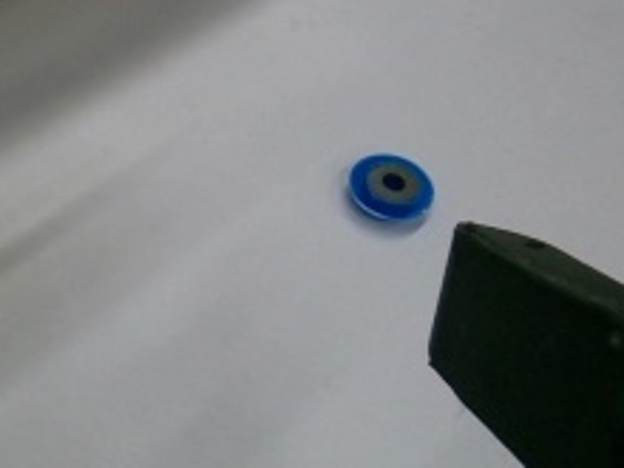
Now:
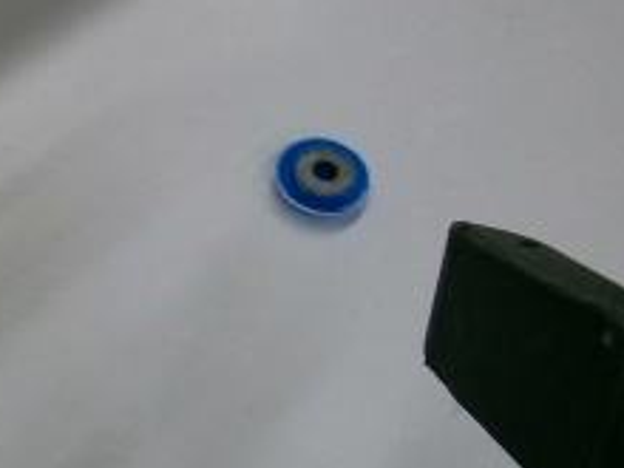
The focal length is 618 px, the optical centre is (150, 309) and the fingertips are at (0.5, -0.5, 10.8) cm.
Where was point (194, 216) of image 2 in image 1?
[274, 217]
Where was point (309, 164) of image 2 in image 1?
[380, 176]
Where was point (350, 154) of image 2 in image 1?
[416, 169]
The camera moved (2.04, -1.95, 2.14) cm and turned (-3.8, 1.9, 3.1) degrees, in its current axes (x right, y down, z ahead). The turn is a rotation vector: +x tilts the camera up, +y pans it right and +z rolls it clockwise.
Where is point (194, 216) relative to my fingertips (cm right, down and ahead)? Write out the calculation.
Same point in image 1: (274, 217)
Lens distortion: small
Corrected for the turn = (274, 217) rotated by (3.8, -1.9, -3.1) degrees = (248, 169)
Disparity in x = 248 - 194 = 54 px
Pixels from centre = 248 - 150 = 98 px
Depth = (focal length * move right - pixels from centre * move ahead) / disparity = (618 * 2.04 - 98 * 2.14) / 54 = (1260.72 - 209.72) / 54 = 1051 / 54 = 19.5 cm
Right of the camera = (x - centre x) * depth / focal length = (194 - 150) * 19.5 / 618 = 1.4 cm
Down from the camera = (y - centre y) * depth / focal length = (216 - 309) * 19.5 / 618 = -2.9 cm
Offset = (right, down, depth) - fingertips = (1.4, -2.9, 19.5) - (0.5, -0.5, 10.8) = (0.9, -2.4, 8.7) cm
Would closing now pinch that exact spot? no
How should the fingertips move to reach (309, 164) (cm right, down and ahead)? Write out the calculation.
Same point in image 1: (380, 176)
Lens distortion: small
Corrected for the turn = (380, 176) rotated by (3.8, -1.9, -3.1) degrees = (352, 122)
Disparity in x = 352 - 309 = 43 px
Pixels from centre = 352 - 150 = 202 px
Depth = (focal length * move right - pixels from centre * move ahead) / disparity = (618 * 2.04 - 202 * 2.14) / 43 = (1260.72 - 432.28) / 43 = 828.44 / 43 = 19.3 cm
Right of the camera = (x - centre x) * depth / focal length = (309 - 150) * 19.3 / 618 = 5.0 cm
Down from the camera = (y - centre y) * depth / focal length = (164 - 309) * 19.3 / 618 = -4.5 cm
Offset = (right, down, depth) - fingertips = (5.0, -4.5, 19.3) - (0.5, -0.5, 10.8) = (4.5, -4.0, 8.5) cm
Would closing now pinch that exact spot? no
